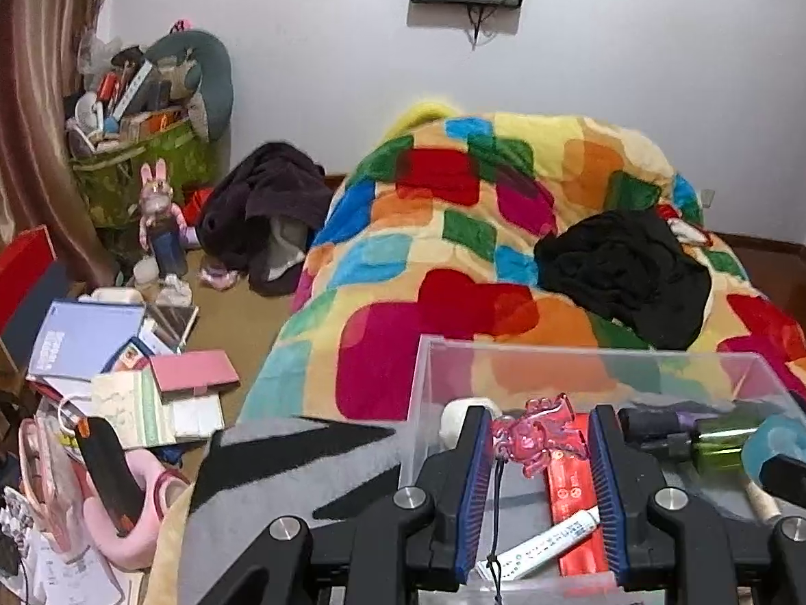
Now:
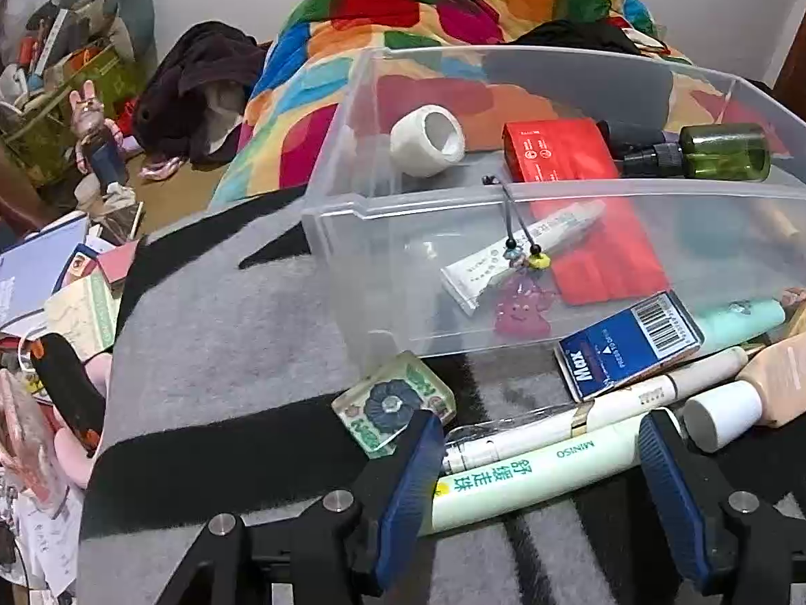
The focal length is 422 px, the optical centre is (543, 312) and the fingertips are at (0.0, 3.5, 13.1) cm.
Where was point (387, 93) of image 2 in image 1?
[440, 363]
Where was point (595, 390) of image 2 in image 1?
out of view
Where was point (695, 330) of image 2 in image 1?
out of view
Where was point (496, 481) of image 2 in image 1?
out of view
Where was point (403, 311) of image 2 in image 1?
[446, 595]
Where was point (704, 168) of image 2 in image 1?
[706, 459]
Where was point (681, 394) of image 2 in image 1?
out of view
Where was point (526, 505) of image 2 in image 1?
out of view
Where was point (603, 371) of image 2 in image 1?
out of view
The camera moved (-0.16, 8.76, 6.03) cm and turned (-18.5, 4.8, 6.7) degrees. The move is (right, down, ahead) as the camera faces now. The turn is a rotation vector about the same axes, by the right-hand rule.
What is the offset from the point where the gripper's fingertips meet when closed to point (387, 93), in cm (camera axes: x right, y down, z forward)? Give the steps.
Same point in image 1: (440, 363)
Lens distortion: too large to triangulate
Depth: about 20.5 cm
Right of the camera: about -8.8 cm
Down from the camera: about -12.5 cm
Offset = (right, down, depth) - fingertips = (-8.8, -12.5, 20.5) - (0.0, 3.5, 13.1) = (-8.8, -16.0, 7.4) cm
Between the fingers? no
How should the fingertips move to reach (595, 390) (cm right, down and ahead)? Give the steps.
Same point in image 1: out of view, so can't triangulate
Depth: about 14.3 cm
Right of the camera = (x - centre x) * depth / focal length = (595 - 543) * 14.3 / 422 = 1.8 cm
Down from the camera = (y - centre y) * depth / focal length = (390 - 312) * 14.3 / 422 = 2.6 cm
Offset = (right, down, depth) - fingertips = (1.8, 2.6, 14.3) - (0.0, 3.5, 13.1) = (1.8, -0.9, 1.2) cm
Between the fingers? maybe
